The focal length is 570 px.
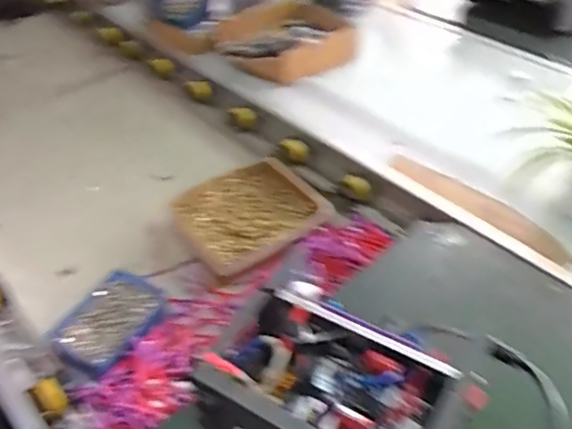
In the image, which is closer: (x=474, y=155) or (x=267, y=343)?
(x=267, y=343)

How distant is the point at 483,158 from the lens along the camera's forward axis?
1.327m

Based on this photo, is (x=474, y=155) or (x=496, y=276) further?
(x=474, y=155)

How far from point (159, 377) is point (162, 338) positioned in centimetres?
6.6

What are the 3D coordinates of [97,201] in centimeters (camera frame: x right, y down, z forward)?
(-35.2, -2.4, 103.9)

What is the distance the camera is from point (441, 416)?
0.465m

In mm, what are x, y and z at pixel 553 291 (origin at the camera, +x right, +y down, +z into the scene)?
(349, 100, 761)

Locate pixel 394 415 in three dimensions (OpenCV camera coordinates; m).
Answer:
(0.091, 0.170, 0.484)

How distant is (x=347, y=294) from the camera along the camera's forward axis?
0.779 m

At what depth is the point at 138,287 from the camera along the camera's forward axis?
80.3 centimetres

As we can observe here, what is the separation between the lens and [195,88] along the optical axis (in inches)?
45.48

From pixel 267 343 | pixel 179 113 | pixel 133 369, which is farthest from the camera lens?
pixel 179 113

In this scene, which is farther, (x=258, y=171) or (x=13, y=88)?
(x=13, y=88)

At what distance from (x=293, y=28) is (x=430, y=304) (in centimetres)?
75.1

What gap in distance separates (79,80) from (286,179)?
688 mm

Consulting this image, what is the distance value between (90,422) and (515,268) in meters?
0.585

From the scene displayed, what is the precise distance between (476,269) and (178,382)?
0.434 m

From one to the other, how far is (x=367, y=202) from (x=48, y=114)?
772 millimetres

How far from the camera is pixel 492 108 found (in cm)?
134.5

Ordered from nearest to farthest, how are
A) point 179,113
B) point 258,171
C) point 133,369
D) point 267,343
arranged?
point 267,343 → point 133,369 → point 258,171 → point 179,113

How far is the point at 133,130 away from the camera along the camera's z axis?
1.174 m

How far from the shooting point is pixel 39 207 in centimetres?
102.5

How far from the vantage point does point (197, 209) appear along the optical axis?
95.0 centimetres
